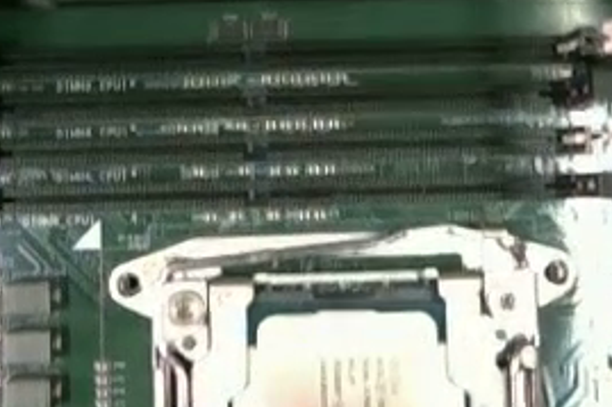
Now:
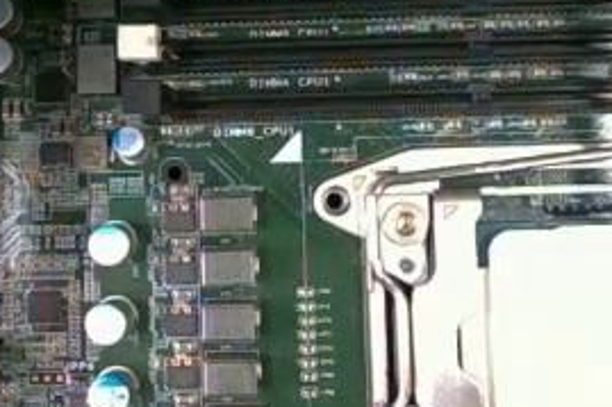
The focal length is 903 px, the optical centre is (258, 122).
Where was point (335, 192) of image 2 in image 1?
[129, 276]
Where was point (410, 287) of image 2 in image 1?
[191, 364]
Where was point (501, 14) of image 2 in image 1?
[281, 117]
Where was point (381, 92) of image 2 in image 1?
[171, 186]
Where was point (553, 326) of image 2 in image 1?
[313, 400]
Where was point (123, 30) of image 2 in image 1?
out of view
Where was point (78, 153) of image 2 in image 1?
out of view
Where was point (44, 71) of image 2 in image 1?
out of view
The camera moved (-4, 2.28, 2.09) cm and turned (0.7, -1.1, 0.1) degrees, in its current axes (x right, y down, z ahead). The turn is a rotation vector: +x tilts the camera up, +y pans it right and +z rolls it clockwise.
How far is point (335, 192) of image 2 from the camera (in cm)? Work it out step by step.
Same point in image 1: (129, 276)
Lens distortion: small
Corrected for the turn = (129, 276) rotated by (-0.7, 1.1, -0.1) degrees = (147, 287)
Parallax in x = 147 - 335 = -188 px
Pixels from centre = 147 - 258 = -111 px
Depth = (focal length * move right - pixels from centre * move ahead) / parallax = (903 * (-4) - (-111) * 2.09) / (-188) = (-3612 - (-231.99)) / (-188) = -3380.01 / (-188) = 18.0 cm
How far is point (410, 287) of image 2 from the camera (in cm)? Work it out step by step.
Same point in image 1: (191, 364)
Lens distortion: small
Corrected for the turn = (191, 364) rotated by (-0.7, 1.1, -0.1) degrees = (209, 376)
Parallax in x = 209 - 410 = -201 px
Pixels from centre = 209 - 258 = -49 px
Depth = (focal length * move right - pixels from centre * move ahead) / parallax = (903 * (-4) - (-49) * 2.09) / (-201) = (-3612 - (-102.41)) / (-201) = -3509.59 / (-201) = 17.5 cm
